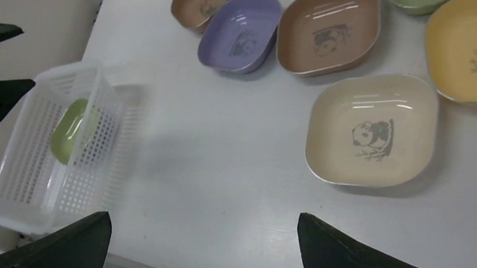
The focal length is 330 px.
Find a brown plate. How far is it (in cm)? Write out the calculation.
Location: (330, 26)
Opposite edges: (278, 38), (379, 18)
Span in the image = sqrt((379 - 278)^2 + (38 - 18)^2) = 103 px
True span: about 14.2 cm
Distance from the camera = focal length * true span / span in the image = 330 * 14.2 / 103 = 45.5 cm
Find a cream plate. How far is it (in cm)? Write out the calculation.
Location: (371, 139)
Opposite edges: (367, 185), (376, 76)
Span in the image = sqrt((376 - 367)^2 + (185 - 76)^2) = 109 px
True span: about 14.1 cm
Distance from the camera = focal length * true span / span in the image = 330 * 14.1 / 109 = 42.7 cm
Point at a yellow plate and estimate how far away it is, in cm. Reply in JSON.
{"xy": [452, 28], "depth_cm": 39.3}
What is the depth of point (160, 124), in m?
0.64
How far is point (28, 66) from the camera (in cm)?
83.5
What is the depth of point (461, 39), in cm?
39.1
